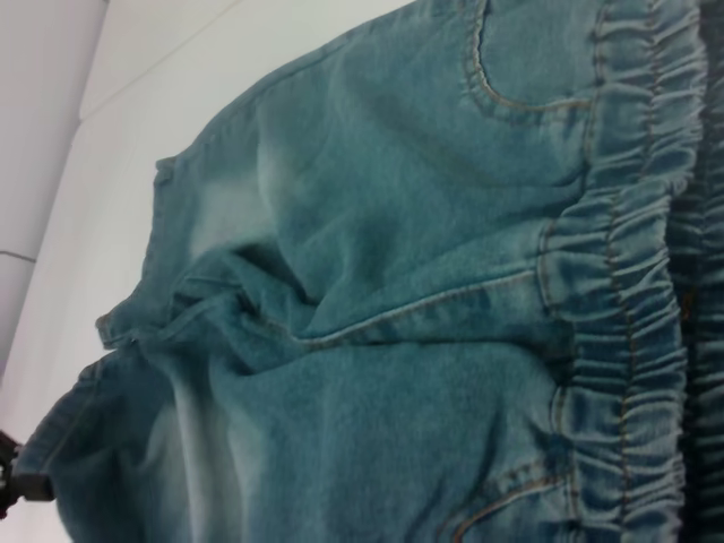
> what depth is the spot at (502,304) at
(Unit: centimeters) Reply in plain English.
It's about 24.8 cm away.
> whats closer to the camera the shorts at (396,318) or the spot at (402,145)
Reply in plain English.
Should be the shorts at (396,318).
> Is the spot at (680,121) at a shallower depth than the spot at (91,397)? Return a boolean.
True
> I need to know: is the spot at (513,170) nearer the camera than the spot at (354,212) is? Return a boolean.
True
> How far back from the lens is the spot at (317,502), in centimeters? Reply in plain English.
Around 29.9 cm.
